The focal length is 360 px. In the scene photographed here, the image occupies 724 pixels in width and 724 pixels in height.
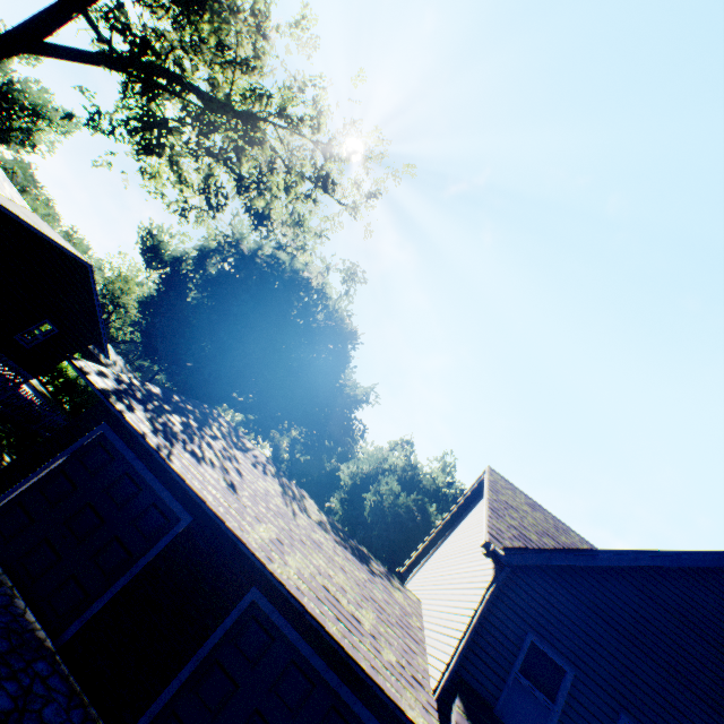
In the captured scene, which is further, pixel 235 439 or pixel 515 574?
pixel 235 439

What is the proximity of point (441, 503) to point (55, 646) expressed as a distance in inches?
1901

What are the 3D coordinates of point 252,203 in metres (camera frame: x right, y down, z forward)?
(-3.52, -5.13, 11.69)

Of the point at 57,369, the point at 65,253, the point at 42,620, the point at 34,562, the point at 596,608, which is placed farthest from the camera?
the point at 57,369

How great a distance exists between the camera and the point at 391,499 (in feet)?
136

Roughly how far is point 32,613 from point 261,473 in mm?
5745

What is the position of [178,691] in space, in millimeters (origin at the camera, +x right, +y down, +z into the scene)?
(-3380, 6063, 6656)

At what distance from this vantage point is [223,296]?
111ft

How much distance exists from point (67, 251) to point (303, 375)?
23881 mm

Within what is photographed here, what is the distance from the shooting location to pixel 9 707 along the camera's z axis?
16.8 ft

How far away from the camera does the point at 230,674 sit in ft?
22.5

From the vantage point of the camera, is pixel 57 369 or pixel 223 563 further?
pixel 57 369

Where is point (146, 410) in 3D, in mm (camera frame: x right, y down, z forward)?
(-5428, 1211, 9117)

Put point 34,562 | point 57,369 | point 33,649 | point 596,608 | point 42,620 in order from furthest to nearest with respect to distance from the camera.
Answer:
1. point 57,369
2. point 596,608
3. point 34,562
4. point 42,620
5. point 33,649

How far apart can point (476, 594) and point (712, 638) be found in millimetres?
5099

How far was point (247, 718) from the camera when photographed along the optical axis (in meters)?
6.55

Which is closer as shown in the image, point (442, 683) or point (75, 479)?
point (442, 683)

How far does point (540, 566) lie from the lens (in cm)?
833

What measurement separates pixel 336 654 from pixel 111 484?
6.19 m

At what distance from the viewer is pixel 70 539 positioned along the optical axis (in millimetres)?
7762

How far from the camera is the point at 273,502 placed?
9.94 m

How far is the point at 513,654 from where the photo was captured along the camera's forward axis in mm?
7402

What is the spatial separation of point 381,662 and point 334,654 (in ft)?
3.53
